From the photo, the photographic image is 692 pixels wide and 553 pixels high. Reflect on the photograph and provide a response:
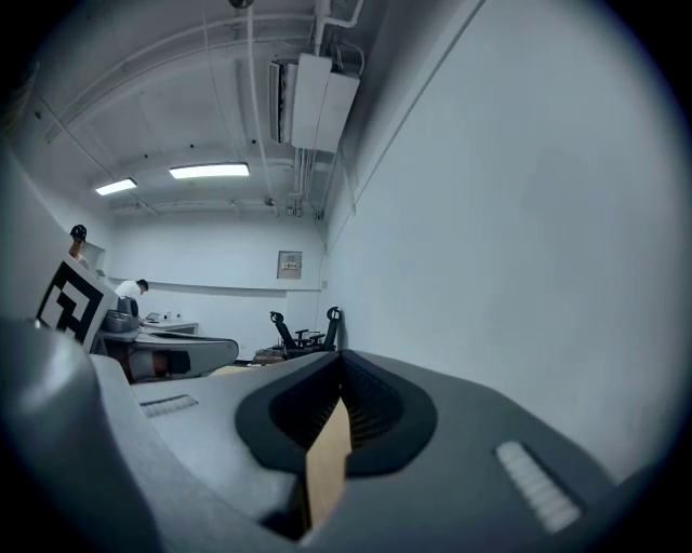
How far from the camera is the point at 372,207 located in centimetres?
114.9

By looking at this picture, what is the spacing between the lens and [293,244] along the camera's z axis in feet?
10.255

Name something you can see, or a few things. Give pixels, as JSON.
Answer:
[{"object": "person", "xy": [134, 288]}]

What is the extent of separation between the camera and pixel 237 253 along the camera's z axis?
2.806 metres

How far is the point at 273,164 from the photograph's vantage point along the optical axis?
203.2cm

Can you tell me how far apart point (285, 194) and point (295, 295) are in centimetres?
188.3

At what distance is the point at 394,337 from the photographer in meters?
0.818

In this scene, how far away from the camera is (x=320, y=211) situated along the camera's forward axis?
3150 millimetres

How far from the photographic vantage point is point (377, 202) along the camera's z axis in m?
1.068

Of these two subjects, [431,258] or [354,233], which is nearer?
[431,258]

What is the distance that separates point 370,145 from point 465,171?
112.2cm

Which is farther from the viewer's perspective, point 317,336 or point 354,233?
point 317,336

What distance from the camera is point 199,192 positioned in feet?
7.659

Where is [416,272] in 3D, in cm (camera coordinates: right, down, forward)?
(31.2, 0.0, 67.9)

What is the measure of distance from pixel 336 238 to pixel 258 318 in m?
2.041

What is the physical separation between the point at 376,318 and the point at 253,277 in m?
2.631

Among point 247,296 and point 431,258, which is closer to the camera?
point 431,258

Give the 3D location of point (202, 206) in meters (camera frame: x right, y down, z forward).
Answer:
(-2.918, -1.352, 2.606)
